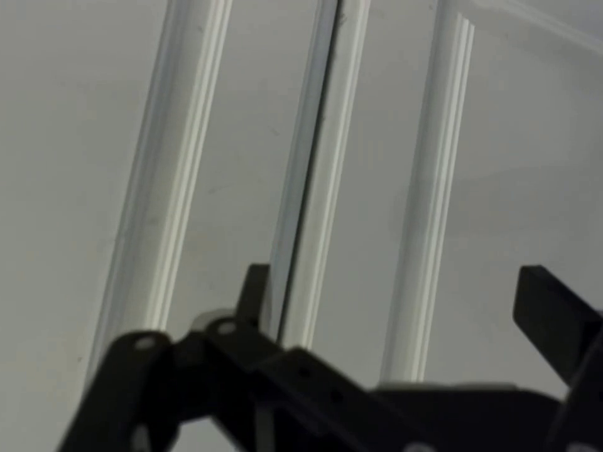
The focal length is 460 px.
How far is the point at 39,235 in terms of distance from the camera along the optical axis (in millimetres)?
205

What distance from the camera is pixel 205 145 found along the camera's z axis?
23.4 centimetres

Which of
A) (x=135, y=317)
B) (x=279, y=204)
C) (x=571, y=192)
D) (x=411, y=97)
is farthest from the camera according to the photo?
(x=571, y=192)

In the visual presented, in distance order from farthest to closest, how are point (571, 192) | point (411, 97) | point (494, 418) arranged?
point (571, 192) → point (411, 97) → point (494, 418)

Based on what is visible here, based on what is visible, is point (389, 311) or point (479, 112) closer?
point (389, 311)

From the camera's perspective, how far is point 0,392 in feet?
0.65

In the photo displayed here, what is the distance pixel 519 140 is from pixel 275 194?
0.18 metres

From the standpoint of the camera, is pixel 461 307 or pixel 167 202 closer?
pixel 167 202

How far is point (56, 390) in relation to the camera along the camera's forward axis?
0.669 feet

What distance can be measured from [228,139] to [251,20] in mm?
66

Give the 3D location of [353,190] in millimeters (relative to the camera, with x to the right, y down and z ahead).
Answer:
(30, -20, 260)

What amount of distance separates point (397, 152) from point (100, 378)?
0.22m

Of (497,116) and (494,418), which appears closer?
(494,418)

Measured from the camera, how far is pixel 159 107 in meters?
0.23

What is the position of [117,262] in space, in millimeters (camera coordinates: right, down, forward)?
(-86, 17, 216)

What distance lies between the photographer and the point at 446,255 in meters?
0.28

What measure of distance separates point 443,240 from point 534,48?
0.16 metres

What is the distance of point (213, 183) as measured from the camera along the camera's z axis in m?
0.23

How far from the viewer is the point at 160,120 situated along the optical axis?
0.23 meters

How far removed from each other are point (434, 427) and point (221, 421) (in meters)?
0.06

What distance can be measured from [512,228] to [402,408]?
248mm

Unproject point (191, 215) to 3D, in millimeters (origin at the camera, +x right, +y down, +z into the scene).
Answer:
(-54, -5, 229)

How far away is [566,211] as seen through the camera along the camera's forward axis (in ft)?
1.05
